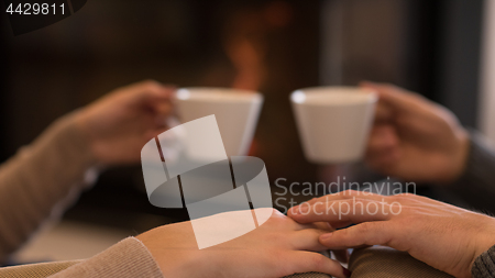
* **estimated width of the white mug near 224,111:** 3 in
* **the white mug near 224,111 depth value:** 26 in
